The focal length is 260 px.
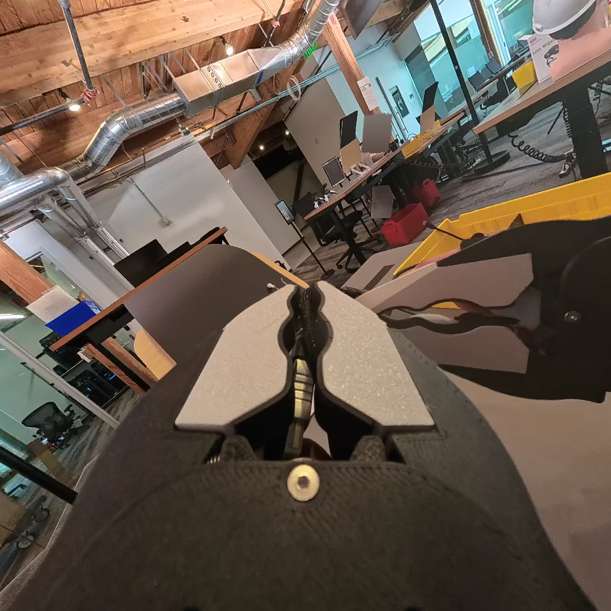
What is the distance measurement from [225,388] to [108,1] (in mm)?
4069

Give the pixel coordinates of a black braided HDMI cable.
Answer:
[307, 317]

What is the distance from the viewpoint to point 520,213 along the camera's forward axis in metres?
0.482

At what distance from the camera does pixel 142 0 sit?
2.537 metres

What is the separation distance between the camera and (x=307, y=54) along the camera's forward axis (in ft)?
14.478

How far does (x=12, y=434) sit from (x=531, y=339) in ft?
20.159

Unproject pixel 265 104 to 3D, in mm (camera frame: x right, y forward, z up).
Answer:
(-718, 4611, 3621)

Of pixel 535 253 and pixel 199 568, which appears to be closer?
pixel 199 568

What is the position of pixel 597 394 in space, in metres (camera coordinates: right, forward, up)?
(0.139, 0.123, -0.042)

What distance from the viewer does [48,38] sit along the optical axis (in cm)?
220.8

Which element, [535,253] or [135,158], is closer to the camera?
[535,253]

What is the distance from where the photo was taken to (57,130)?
311.5cm

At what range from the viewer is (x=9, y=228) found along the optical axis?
2.956m

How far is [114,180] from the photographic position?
3.745 m

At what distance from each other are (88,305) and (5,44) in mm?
2517

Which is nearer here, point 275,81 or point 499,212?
point 499,212

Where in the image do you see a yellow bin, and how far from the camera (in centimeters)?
(529, 205), 46.8 centimeters

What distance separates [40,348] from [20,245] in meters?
1.876

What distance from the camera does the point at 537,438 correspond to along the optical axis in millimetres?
269
